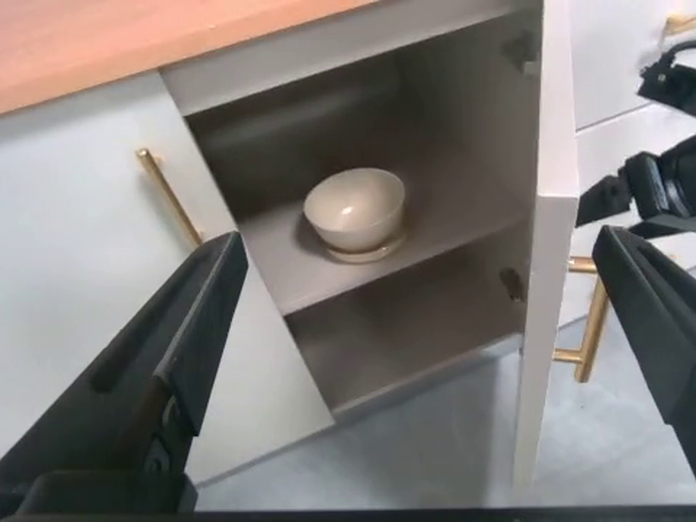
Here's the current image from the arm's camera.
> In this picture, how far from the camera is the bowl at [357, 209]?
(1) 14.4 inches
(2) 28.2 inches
(2)
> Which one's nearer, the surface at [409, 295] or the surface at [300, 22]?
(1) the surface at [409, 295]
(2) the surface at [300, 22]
(2)
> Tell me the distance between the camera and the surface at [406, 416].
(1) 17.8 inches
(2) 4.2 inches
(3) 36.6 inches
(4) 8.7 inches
(3)
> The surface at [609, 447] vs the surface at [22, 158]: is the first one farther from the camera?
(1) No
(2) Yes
(2)
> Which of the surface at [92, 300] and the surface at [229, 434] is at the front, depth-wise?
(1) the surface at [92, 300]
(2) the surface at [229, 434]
(1)
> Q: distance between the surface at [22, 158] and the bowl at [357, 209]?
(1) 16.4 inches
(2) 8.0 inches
(1)
